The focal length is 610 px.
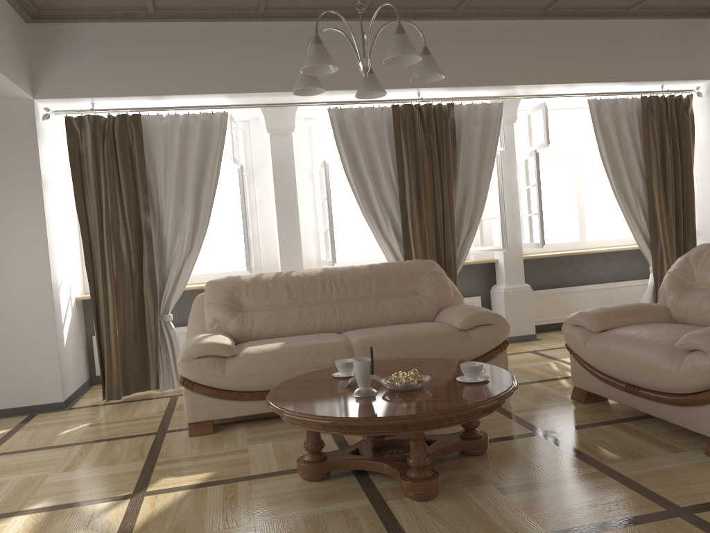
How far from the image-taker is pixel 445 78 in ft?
16.9

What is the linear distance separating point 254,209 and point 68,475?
3191mm

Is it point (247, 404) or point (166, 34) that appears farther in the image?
point (166, 34)

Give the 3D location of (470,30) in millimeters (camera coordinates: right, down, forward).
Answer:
(973, -1984, 5182)

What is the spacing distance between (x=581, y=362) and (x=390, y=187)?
89.7 inches

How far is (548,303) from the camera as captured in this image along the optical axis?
624 centimetres

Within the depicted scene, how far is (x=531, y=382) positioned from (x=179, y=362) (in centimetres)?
236

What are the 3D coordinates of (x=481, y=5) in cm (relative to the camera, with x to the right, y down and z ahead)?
(103, -212, 500)

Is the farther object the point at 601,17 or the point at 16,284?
the point at 601,17

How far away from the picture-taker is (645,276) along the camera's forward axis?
259 inches

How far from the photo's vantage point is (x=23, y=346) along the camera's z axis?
4.53 m

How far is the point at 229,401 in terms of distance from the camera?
3682 millimetres

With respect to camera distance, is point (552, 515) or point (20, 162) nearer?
point (552, 515)

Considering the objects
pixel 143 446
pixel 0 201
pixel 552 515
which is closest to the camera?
pixel 552 515

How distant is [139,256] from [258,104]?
1534mm

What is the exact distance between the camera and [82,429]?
3981 millimetres

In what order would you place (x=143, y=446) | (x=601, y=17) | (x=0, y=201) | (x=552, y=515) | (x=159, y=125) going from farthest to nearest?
1. (x=601, y=17)
2. (x=159, y=125)
3. (x=0, y=201)
4. (x=143, y=446)
5. (x=552, y=515)

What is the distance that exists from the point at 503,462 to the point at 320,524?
95 cm

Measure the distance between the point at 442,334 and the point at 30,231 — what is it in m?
3.08

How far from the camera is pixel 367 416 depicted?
237 cm

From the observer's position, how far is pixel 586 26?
5.40m

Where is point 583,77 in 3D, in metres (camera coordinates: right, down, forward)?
(2.01, -1.66, 5.40)

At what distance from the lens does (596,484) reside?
8.22 ft
